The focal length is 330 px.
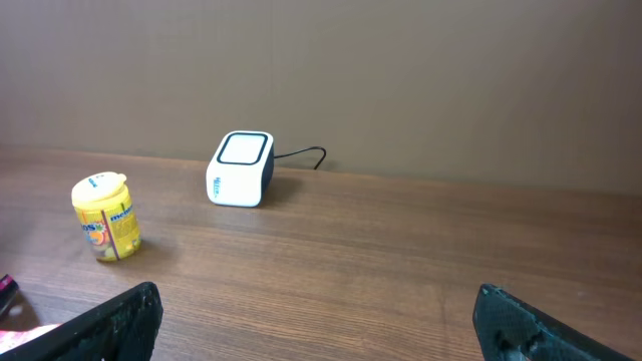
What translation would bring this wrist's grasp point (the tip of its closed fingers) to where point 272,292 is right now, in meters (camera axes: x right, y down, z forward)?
(-0.049, 0.088, 0.259)

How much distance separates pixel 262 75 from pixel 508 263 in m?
0.499

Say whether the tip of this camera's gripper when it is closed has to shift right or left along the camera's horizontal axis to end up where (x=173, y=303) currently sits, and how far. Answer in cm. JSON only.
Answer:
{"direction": "left", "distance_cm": 15.1}

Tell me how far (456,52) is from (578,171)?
30.9 centimetres

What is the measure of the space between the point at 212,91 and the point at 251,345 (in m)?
0.500

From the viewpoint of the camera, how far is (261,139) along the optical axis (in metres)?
0.559

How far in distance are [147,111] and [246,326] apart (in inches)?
21.85

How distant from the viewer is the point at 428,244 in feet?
1.431

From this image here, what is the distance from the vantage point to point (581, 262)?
0.403 metres

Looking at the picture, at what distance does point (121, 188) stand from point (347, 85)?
15.55 inches

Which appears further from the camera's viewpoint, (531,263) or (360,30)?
(360,30)

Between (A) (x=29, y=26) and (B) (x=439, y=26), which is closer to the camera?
(B) (x=439, y=26)

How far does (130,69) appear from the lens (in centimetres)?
65.6

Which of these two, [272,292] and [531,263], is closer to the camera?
[272,292]

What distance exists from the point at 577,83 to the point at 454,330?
46.2 cm

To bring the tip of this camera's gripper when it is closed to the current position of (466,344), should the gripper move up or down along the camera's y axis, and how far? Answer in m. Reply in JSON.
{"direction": "down", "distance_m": 0.117}

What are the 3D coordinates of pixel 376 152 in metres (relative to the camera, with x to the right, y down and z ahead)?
(0.114, -0.051, 0.632)

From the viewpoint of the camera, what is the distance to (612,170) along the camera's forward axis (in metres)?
0.563

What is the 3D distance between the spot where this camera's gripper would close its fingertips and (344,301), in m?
0.266

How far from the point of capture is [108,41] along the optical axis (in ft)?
2.095

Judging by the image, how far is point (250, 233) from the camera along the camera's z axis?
45.5cm

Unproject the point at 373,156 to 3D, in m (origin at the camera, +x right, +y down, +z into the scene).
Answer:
(0.109, -0.044, 0.636)

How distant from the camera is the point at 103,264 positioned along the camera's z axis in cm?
39.3

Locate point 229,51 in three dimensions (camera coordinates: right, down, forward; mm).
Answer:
(-165, -237, 603)

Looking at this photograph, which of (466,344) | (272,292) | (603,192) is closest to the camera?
(466,344)

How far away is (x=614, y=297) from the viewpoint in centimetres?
35.1

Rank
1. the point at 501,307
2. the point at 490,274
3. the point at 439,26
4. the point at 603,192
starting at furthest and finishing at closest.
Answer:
1. the point at 603,192
2. the point at 439,26
3. the point at 490,274
4. the point at 501,307
